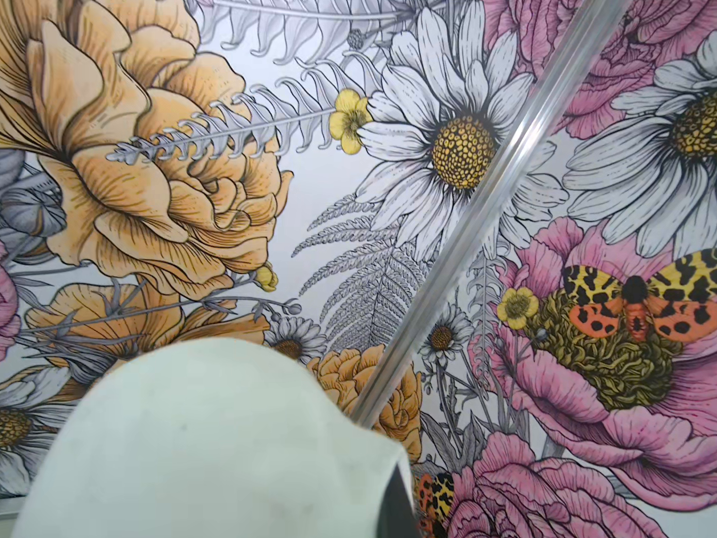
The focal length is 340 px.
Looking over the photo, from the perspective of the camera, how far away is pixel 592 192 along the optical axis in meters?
0.423

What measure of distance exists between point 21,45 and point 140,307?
271mm

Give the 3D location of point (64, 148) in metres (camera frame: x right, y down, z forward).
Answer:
(-0.291, -0.112, 0.355)

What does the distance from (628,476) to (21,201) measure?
675 mm

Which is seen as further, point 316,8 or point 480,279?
point 480,279

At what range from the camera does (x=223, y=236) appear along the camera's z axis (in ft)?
1.479

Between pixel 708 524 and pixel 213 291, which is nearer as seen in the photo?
pixel 708 524

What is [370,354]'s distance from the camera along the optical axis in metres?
0.660

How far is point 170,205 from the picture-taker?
412 mm

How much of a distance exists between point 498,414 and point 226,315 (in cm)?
41.4

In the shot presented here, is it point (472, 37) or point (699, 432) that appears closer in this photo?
point (699, 432)

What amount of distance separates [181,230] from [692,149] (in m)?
0.580

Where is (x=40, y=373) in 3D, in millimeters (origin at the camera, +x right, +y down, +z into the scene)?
(-407, 124, 454)

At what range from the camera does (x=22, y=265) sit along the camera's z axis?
0.390 meters

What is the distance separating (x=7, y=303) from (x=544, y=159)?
69.8cm

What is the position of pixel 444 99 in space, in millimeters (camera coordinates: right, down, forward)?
(117, -213, 459)

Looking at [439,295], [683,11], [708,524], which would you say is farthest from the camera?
[439,295]

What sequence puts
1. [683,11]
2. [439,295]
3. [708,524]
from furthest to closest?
[439,295]
[683,11]
[708,524]

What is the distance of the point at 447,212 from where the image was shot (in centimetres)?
55.3

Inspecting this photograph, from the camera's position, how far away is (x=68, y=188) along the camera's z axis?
1.217 ft

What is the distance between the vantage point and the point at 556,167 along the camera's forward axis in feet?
1.546

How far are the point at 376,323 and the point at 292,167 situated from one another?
30.7 cm

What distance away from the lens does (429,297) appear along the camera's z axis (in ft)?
1.956
